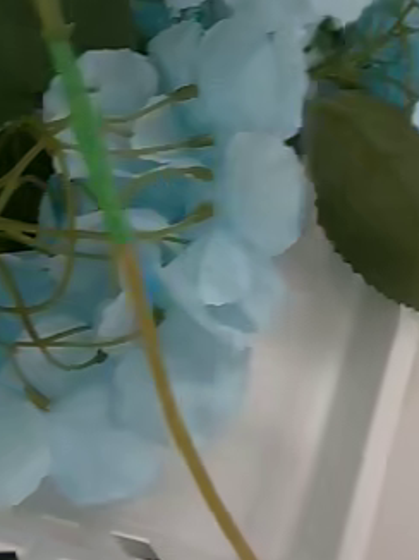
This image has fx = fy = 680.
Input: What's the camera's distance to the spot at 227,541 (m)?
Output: About 0.274 m.
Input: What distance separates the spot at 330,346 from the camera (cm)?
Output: About 30.2 cm.
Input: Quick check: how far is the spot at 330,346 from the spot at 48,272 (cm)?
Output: About 13.3 cm.
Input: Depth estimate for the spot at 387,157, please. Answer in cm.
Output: About 25.1 cm.
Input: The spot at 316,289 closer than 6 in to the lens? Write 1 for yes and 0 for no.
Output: 0
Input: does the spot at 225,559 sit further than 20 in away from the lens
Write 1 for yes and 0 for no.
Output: 0
